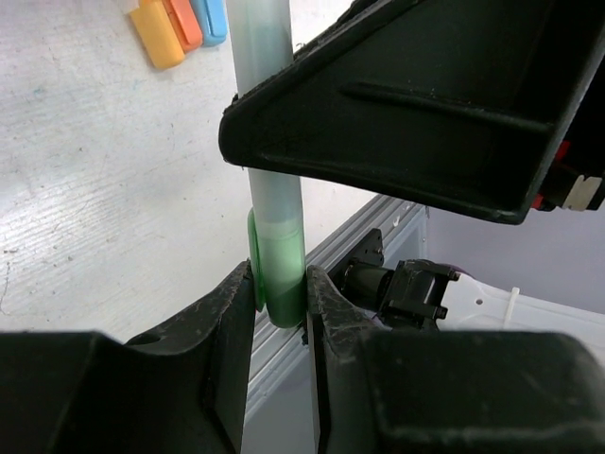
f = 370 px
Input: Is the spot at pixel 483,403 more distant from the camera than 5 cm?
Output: No
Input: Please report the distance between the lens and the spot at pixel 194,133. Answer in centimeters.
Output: 30.4
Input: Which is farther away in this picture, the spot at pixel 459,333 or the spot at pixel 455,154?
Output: spot at pixel 455,154
